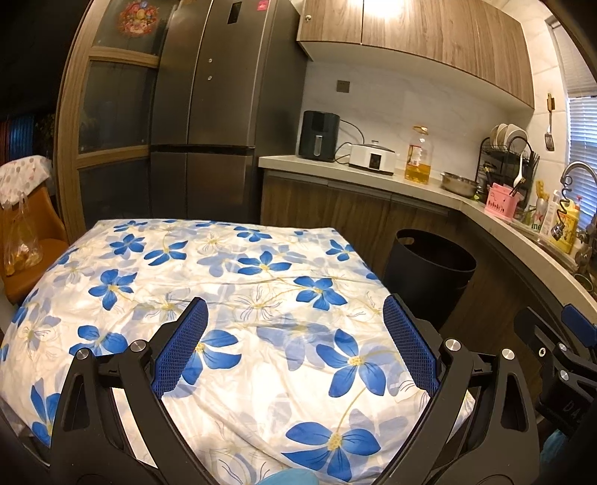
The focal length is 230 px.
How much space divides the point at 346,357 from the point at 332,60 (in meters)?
1.655

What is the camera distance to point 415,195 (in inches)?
34.76

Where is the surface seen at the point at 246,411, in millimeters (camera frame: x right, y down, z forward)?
(-52, 182, 183)

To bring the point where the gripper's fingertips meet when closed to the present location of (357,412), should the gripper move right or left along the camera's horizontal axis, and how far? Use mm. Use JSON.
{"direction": "right", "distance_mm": 70}

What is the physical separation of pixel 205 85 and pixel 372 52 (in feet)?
3.073

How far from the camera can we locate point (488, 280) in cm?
53.5

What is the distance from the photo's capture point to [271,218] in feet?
3.777

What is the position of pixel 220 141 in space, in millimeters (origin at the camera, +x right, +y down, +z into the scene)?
(-345, -441, 936)

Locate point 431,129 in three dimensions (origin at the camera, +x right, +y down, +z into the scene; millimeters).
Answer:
(907, -726, 1201)

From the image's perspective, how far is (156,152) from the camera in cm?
108.0

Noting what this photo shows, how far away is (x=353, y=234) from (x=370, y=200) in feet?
0.592

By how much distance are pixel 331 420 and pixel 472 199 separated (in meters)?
1.479

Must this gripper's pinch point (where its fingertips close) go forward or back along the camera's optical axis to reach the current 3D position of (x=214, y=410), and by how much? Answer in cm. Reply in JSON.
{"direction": "forward", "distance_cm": 4.0}

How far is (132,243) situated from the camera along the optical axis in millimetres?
421

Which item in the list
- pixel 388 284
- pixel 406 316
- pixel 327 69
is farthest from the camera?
pixel 327 69

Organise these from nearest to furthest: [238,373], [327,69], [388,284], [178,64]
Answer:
[238,373], [388,284], [178,64], [327,69]

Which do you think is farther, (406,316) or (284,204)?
(284,204)

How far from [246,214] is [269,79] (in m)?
0.683

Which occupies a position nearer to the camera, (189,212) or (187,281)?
(187,281)

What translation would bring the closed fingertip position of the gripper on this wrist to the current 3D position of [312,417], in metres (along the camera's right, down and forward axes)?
(0.018, 0.161, 0.060)

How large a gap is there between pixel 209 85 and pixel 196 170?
43.5 centimetres

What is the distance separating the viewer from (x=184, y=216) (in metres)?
1.157

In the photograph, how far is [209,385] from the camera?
19.7cm

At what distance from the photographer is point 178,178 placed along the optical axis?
108.1 centimetres

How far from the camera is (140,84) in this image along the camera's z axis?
894 millimetres

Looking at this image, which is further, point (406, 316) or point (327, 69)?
point (327, 69)

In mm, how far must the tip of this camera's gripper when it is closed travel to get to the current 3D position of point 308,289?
260
